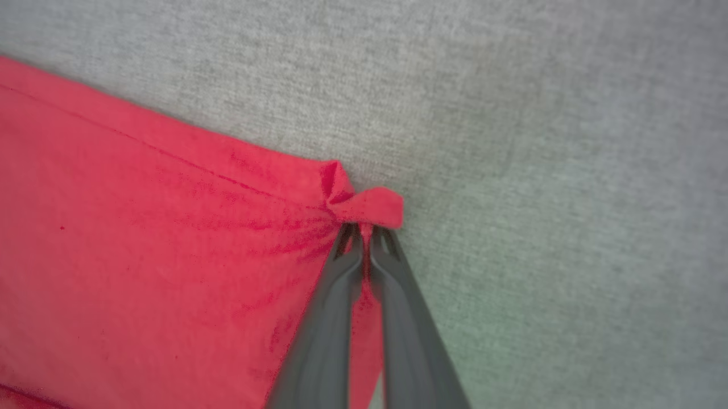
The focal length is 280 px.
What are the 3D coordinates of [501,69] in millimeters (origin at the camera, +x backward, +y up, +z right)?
(-85, 41, 43)

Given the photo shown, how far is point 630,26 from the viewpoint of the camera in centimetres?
8.0

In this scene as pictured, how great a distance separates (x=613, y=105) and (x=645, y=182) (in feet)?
0.087

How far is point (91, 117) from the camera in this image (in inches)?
3.88

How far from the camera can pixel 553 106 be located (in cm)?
8.4

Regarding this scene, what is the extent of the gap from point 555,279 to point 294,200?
0.299 ft

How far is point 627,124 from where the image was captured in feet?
0.271

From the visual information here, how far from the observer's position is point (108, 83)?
10.0cm

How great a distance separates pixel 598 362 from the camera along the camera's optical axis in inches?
3.66

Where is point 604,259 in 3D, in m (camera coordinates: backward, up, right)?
(-0.088, -0.019, 0.080)

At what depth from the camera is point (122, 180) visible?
0.100 m

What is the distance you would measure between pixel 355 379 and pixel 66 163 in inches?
5.43

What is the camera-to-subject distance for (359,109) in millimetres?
91

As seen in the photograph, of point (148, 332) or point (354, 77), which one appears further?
point (148, 332)

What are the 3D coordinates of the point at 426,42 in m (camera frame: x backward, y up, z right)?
(-0.086, 0.050, 0.020)

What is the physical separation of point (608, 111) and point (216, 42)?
13.0 cm

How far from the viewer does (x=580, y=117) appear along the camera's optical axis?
0.275ft

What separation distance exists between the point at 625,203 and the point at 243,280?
0.131 metres

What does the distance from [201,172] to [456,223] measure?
8.9 centimetres

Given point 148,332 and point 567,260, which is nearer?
point 567,260
